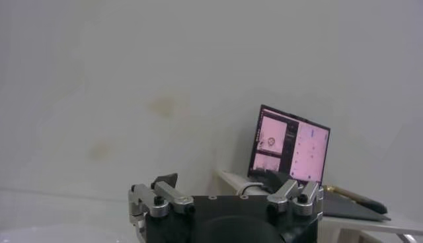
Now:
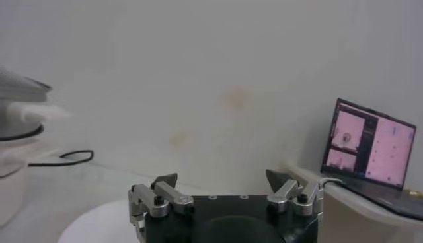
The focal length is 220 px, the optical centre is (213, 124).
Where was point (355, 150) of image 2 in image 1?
[279, 153]
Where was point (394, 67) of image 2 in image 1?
[311, 75]
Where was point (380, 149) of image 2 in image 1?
[301, 151]
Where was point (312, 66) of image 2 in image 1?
[238, 73]
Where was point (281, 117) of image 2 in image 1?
[210, 123]
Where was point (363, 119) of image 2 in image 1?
[285, 124]
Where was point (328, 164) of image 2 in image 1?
[254, 168]
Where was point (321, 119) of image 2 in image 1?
[249, 124]
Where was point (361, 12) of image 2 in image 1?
[281, 24]
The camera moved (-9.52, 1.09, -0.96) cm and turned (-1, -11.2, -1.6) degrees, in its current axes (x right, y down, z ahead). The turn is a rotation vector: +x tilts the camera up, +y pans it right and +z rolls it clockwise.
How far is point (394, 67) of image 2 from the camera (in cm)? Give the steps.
Match in image 1: (311, 75)
Lens distortion: small
Corrected for the turn = (311, 75) rotated by (1, 11.2, 1.6) degrees = (370, 69)
Parallax in x = 370 - 394 = -24 px
Pixels from centre = 370 - 213 = 157 px
Depth = (focal length · move right - pixels from centre · move ahead) / parallax = (220 · (-9.52) - 157 · (-0.96)) / (-24) = (-2094.4 - (-150.72)) / (-24) = -1943.68 / (-24) = 81.0 cm
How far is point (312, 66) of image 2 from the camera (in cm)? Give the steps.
Match in image 1: (238, 73)
Lens distortion: small
Corrected for the turn = (238, 73) rotated by (1, 11.2, 1.6) degrees = (285, 68)
Parallax in x = 285 - 312 = -27 px
Pixels from centre = 285 - 213 = 72 px
Depth = (focal length · move right - pixels from centre · move ahead) / parallax = (220 · (-9.52) - 72 · (-0.96)) / (-27) = (-2094.4 - (-69.12)) / (-27) = -2025.28 / (-27) = 75.0 cm
